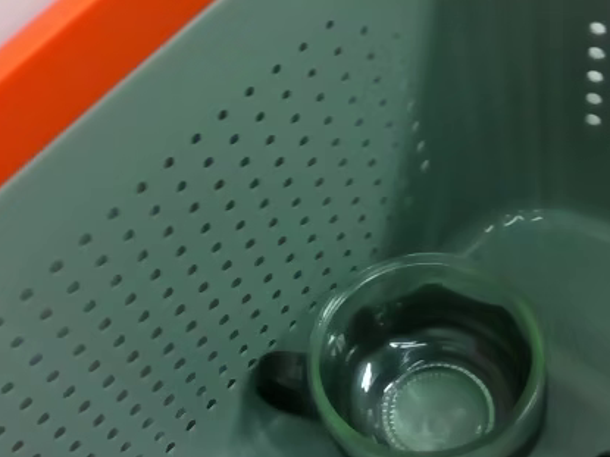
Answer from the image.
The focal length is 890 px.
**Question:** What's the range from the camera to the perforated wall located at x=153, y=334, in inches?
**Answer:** 10.4 inches.

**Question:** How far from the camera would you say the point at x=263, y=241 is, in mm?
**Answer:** 281 millimetres.

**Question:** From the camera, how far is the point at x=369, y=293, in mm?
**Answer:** 308 millimetres.

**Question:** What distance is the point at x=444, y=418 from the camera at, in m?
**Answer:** 0.312 metres.

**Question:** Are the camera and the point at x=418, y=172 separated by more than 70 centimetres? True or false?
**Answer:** False.

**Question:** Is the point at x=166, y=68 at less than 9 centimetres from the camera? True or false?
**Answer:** False.

